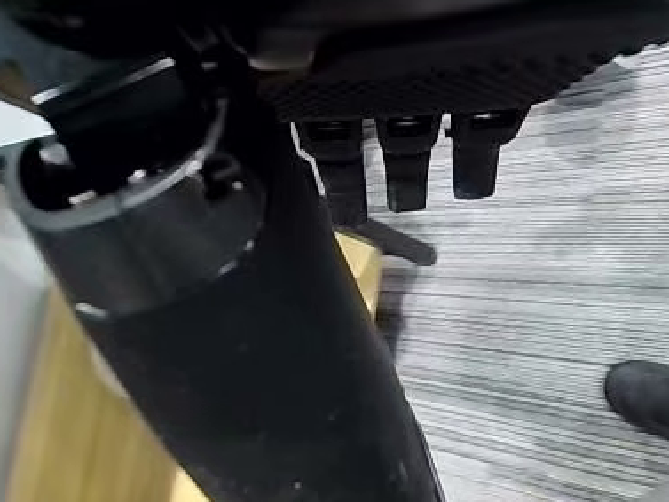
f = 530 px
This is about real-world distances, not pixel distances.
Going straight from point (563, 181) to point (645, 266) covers 13.7 centimeters.
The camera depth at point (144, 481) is 53.0 centimeters.
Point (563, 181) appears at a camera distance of 65.0 centimeters.
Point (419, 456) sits 9.0 centimeters from the camera.
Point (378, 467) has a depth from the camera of 8.1 centimeters.
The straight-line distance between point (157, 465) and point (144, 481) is 2.3 centimeters.
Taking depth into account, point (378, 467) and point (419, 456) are 1.2 centimeters apart.
